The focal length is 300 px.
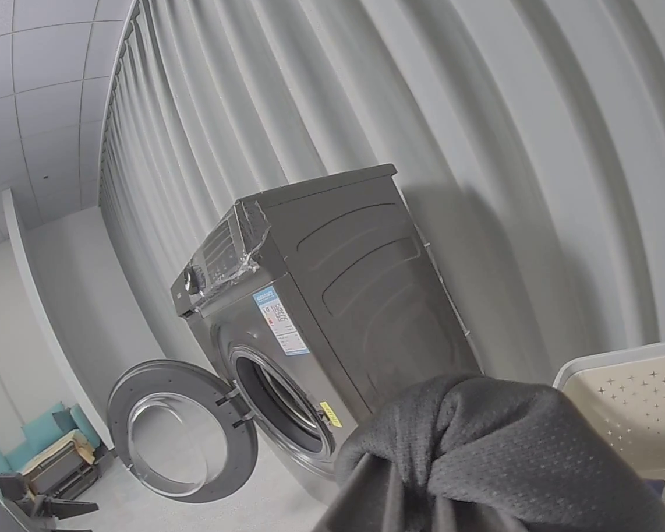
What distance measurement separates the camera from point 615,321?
550 mm

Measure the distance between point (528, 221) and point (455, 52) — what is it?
470mm

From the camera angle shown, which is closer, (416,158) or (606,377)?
(606,377)

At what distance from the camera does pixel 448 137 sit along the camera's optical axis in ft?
2.311

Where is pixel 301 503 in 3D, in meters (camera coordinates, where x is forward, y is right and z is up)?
(0.926, -0.155, -0.836)

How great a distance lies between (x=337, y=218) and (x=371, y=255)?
3.75 inches

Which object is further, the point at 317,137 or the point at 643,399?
the point at 317,137

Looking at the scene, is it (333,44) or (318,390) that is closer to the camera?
(318,390)

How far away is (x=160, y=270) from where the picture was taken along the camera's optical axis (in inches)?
103.70

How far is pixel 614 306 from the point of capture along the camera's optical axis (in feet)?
1.767

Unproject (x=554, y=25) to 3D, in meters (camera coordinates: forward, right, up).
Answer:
(0.441, 0.455, 0.554)

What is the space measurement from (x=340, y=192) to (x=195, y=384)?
63.4 centimetres

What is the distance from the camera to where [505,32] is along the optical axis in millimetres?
504

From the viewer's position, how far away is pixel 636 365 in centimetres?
32.6

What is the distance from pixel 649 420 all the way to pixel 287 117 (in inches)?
52.91

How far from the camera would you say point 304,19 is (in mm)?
888

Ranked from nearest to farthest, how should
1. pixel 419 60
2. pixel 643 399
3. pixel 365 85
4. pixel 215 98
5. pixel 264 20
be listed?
pixel 643 399 → pixel 419 60 → pixel 365 85 → pixel 264 20 → pixel 215 98

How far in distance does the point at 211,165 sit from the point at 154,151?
0.820 metres

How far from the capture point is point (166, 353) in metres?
3.858

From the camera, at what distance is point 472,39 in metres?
0.609

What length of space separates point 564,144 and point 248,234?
658 mm

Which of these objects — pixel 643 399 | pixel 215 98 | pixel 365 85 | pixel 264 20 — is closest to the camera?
pixel 643 399

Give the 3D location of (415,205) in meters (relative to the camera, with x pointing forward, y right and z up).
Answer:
(0.784, 0.218, 0.163)
